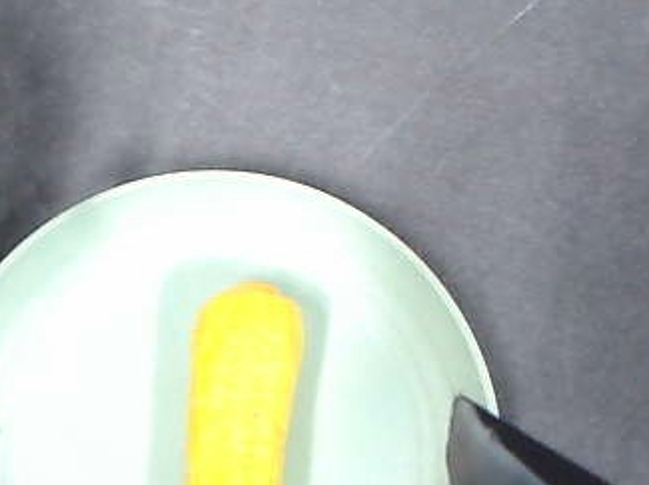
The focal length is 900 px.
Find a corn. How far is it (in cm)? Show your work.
Position in the image: (248, 344)
Opposite edges: (188, 472), (279, 481)
Size in the image = sqrt((279 - 188)**2 + (481 - 472)**2) = 91 px
Actual size ~ 3.0 cm
Depth = focal length * actual size / size in the image = 900 * 3.0 / 91 = 29.7 cm
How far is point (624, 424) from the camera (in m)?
0.326
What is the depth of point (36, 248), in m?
0.333
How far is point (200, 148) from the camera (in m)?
0.371
